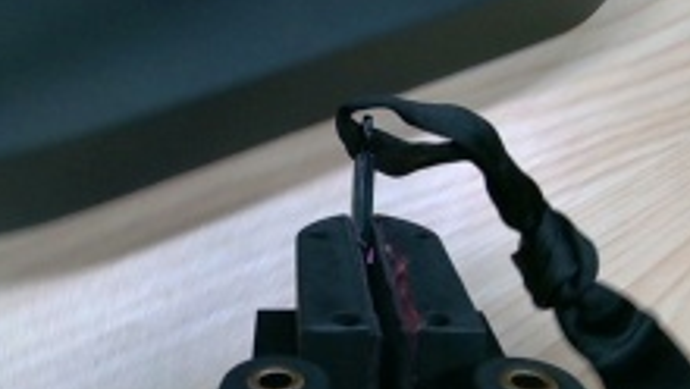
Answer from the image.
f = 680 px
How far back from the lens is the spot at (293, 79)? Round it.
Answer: 6 inches
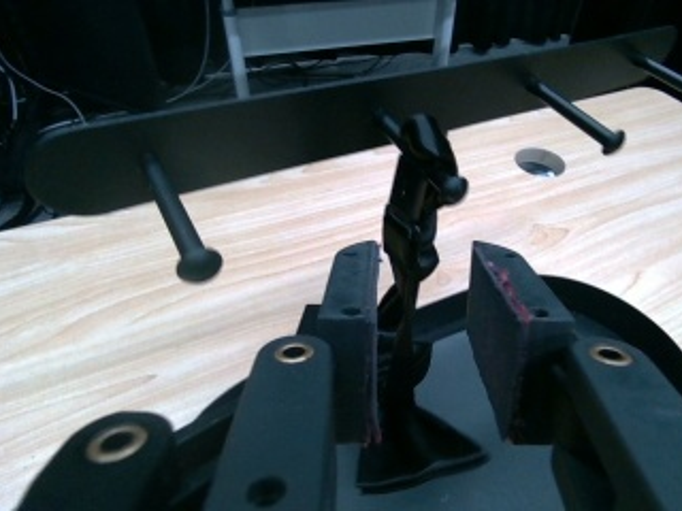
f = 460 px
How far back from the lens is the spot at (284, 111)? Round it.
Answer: 5 inches
